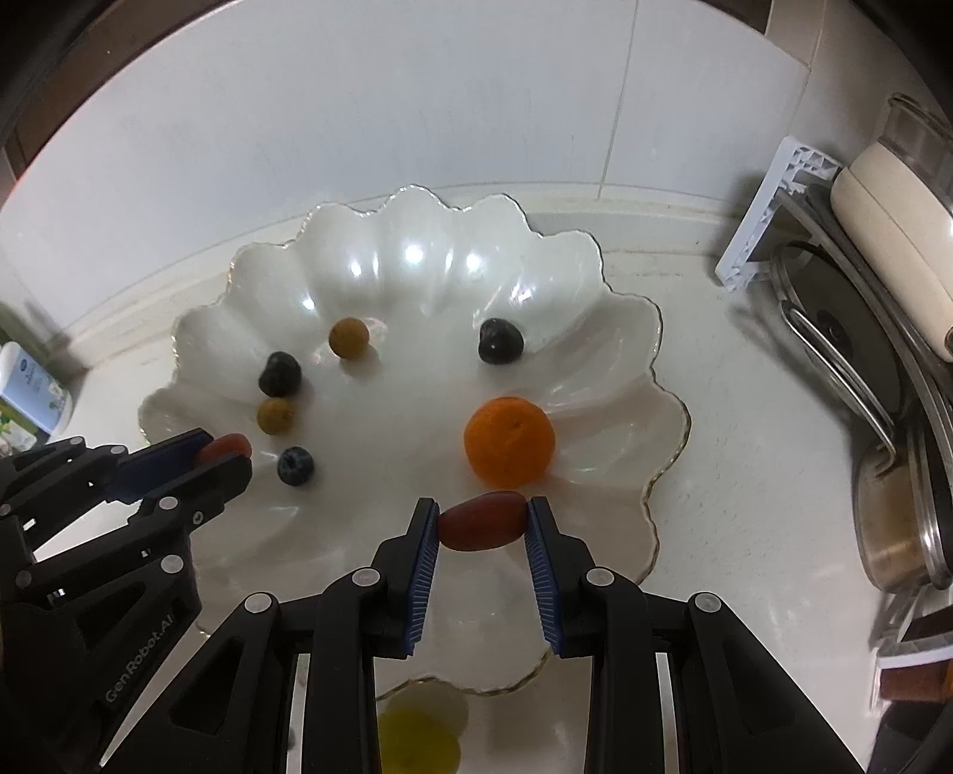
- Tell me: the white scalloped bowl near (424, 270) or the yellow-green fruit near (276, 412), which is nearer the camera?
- the yellow-green fruit
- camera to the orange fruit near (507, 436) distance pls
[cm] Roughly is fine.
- 17 centimetres
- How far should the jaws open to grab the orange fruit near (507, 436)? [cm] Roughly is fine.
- 4 centimetres
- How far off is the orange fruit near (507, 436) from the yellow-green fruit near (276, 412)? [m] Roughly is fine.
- 0.14 metres
